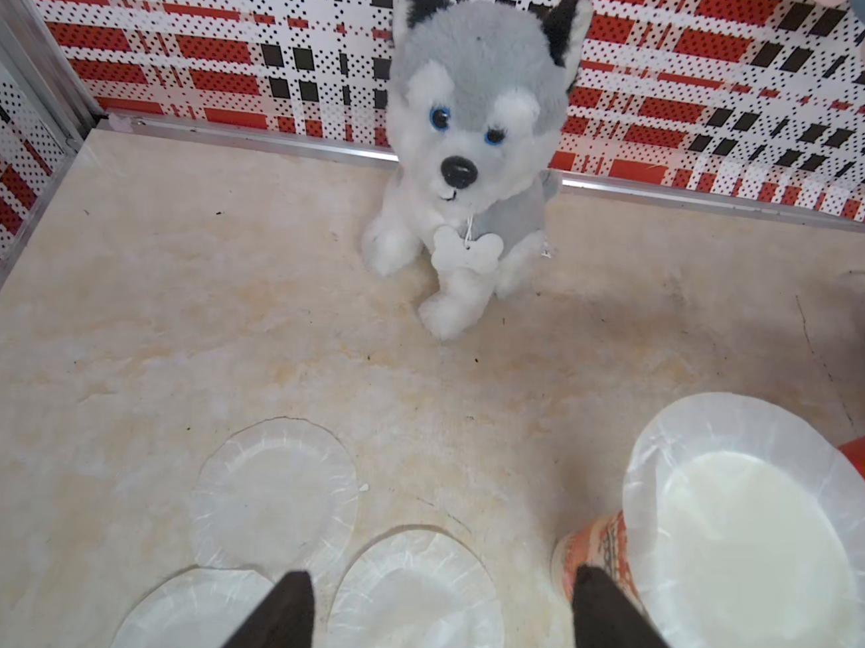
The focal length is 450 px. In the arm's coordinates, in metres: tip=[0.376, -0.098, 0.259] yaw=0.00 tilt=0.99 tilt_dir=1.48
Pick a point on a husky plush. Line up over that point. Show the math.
Husky plush: at (485, 63)
Where the gripper would land: (395, 603)
Gap right in the picture ≈ 0.029 m
Gap up in the picture ≈ 0.242 m
Picture right, in the arm's axes = (cos(yaw), sin(yaw)) = (cos(0.00), sin(0.00)) = (1.000, 0.000)
Picture up, in the arm's axes = (-sin(yaw), cos(yaw)) = (0.000, 1.000)
Move = gap right * picture right + gap up * picture up = 0.029 * (1.000, 0.000) + 0.242 * (0.000, 1.000) = (0.029, 0.242) m
Target = tip + move = (0.376, -0.098) + (0.029, 0.242) = (0.405, 0.144) m
Length of the move = sqrt(0.029^2 + 0.242^2) = 0.244 m
Lined up already (within 0.02 m)? 0.244 >= 0.02, so no
